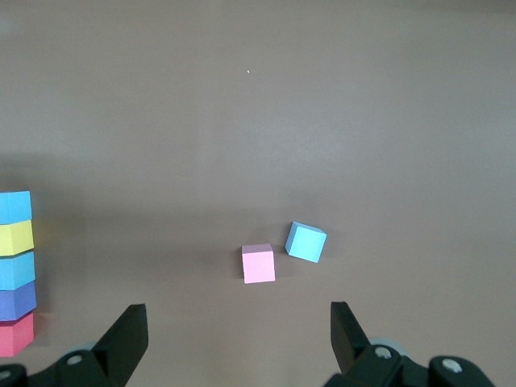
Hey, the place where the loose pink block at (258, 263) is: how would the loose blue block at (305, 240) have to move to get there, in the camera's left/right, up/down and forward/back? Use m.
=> left by 0.093 m, down by 0.044 m, back by 0.003 m
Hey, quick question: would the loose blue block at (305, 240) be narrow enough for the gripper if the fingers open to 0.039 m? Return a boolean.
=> false
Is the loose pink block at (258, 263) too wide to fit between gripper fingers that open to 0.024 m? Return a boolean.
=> true
